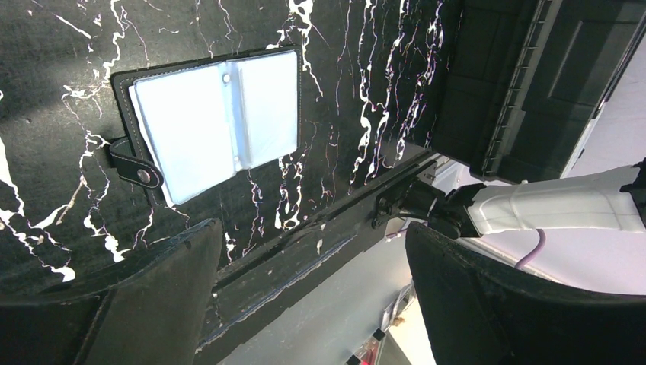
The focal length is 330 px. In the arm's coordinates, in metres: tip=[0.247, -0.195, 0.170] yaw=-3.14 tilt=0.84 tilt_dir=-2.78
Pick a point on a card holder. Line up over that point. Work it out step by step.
Card holder: pixel (209, 109)
Spot straight below the gripper: (165, 129)
Error right in the picture ~ 0.036 m
Error up in the picture ~ 0.004 m
Picture right, in the arm's axes = (cos(yaw), sin(yaw)) = (cos(-3.14), sin(-3.14)) = (-1.000, -0.002)
Picture up, in the arm's axes = (-sin(yaw), cos(yaw)) = (0.002, -1.000)
Move = error right * picture right + error up * picture up = 0.036 * (-1.000, -0.002) + 0.004 * (0.002, -1.000) = (-0.036, -0.004) m
Target = tip + move = (0.247, -0.195) + (-0.036, -0.004) = (0.211, -0.199) m
Distance to move = sqrt((-0.036)**2 + (-0.004)**2) = 0.036 m
Already lined up (within 0.02 m)? 0.036 >= 0.02, so no
